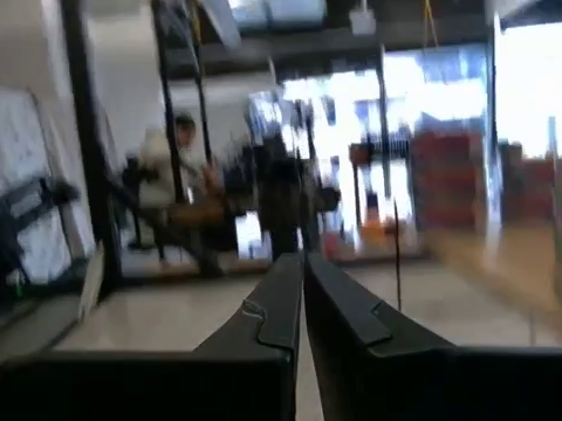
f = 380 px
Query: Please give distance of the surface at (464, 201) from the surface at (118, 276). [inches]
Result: 27.2in.
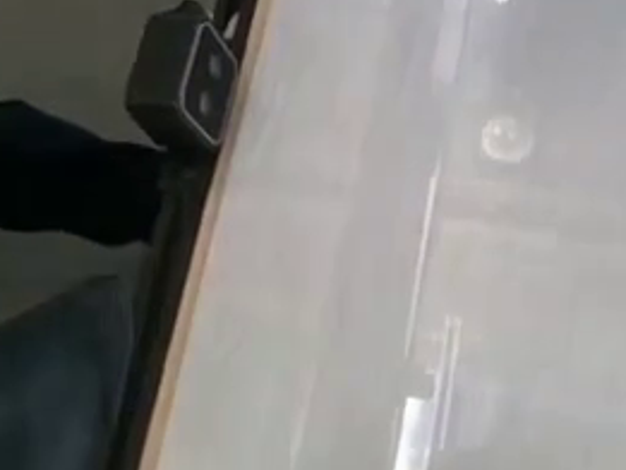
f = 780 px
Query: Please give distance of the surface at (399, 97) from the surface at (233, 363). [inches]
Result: 5.5in.
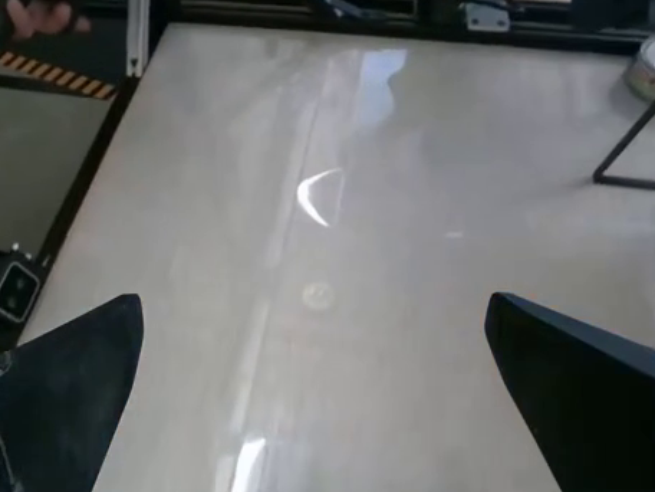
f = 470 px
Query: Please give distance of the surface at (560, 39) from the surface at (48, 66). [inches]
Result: 75.5in.
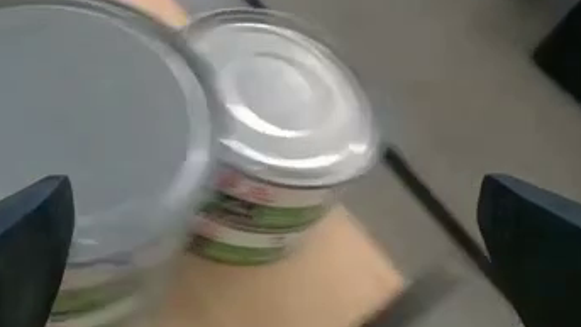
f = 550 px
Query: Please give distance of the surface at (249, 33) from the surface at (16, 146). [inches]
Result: 4.6in.
